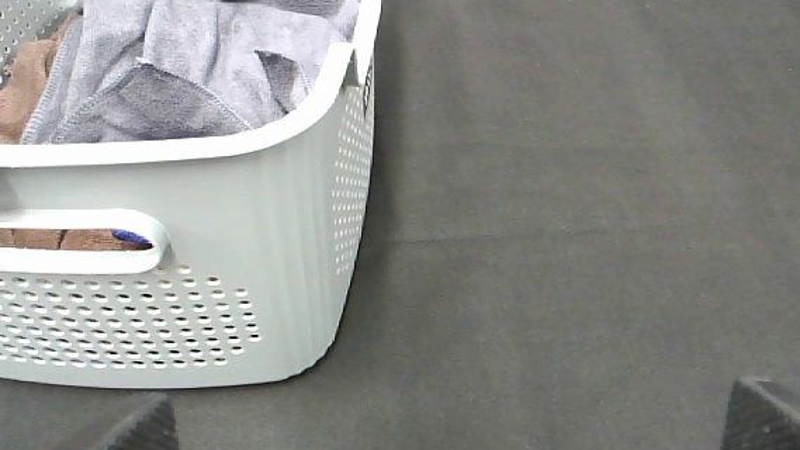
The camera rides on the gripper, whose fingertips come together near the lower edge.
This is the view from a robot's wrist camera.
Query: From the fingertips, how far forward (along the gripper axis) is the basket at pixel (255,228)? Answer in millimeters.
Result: 171mm
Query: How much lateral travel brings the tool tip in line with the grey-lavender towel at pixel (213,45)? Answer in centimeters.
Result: left by 15.8cm
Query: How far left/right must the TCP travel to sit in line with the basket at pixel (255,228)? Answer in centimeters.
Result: left by 7.7cm
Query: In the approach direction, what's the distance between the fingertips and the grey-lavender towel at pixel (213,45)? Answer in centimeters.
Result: 41.1cm
